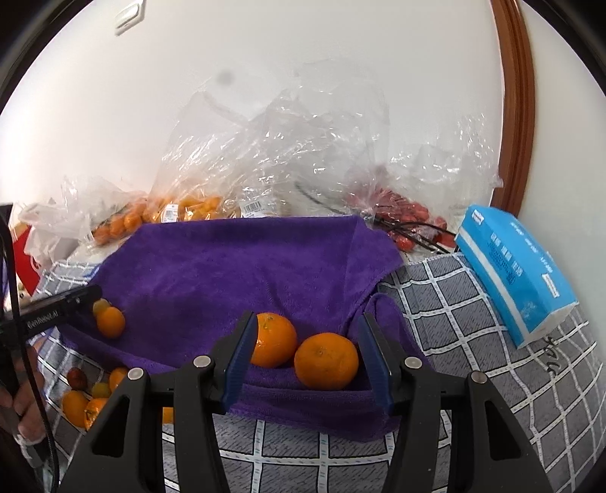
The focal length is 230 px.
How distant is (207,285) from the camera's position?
235 mm

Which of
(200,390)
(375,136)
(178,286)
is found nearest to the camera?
(200,390)

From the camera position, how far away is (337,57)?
266mm

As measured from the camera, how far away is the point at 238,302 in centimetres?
21.4

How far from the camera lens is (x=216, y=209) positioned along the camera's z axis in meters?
0.332

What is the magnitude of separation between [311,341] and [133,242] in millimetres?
292

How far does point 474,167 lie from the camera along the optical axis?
264 millimetres

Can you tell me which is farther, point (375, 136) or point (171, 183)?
point (171, 183)

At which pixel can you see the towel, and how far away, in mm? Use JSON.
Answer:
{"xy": [242, 266], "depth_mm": 258}

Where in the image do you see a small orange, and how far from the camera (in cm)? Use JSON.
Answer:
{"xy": [111, 322], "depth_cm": 15.8}

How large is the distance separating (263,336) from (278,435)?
7.0 cm

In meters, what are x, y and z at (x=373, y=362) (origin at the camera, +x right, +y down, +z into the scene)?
(0.026, 0.041, 0.083)

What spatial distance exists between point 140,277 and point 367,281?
0.271 metres

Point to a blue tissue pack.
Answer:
(519,273)

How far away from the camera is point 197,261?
0.887 feet

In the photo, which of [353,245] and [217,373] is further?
[353,245]

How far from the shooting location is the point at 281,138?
25.9 centimetres

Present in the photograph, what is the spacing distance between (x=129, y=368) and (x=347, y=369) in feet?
0.529

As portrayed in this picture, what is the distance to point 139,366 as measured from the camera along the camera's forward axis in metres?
0.122

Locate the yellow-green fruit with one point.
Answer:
(100,305)

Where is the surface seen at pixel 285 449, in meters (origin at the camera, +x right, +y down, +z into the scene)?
(-0.014, 0.120, 0.109)
